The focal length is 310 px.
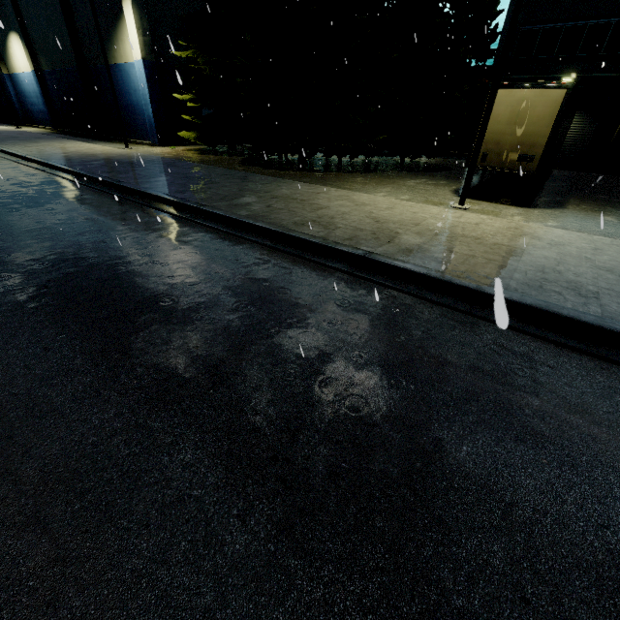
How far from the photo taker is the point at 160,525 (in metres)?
2.27

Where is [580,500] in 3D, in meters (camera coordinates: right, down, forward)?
(2.21, 1.56, 2.54)

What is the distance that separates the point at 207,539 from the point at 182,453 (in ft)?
2.50

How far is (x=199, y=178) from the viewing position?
40.8ft

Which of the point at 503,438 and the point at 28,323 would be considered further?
the point at 28,323

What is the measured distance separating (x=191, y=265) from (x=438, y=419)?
506 centimetres

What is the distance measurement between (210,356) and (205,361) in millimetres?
96

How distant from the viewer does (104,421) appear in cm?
300

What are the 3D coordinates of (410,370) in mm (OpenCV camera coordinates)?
(1220, 737, 3771)

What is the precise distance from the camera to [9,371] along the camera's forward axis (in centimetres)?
351

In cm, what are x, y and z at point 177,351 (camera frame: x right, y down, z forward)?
(-167, 52, 391)

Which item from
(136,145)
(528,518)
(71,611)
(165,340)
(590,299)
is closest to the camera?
(71,611)

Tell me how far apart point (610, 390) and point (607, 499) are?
5.29ft

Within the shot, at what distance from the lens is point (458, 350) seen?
4141mm

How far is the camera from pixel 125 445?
9.18 feet

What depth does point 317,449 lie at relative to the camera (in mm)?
2828

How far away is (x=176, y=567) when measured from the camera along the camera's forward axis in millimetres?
2066

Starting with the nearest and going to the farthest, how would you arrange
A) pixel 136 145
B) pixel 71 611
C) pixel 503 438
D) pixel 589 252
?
pixel 71 611 → pixel 503 438 → pixel 589 252 → pixel 136 145

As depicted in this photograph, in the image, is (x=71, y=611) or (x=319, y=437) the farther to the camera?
(x=319, y=437)

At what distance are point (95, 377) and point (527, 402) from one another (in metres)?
4.81

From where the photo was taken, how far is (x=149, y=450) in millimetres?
2760

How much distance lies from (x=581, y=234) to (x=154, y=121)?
2645 centimetres
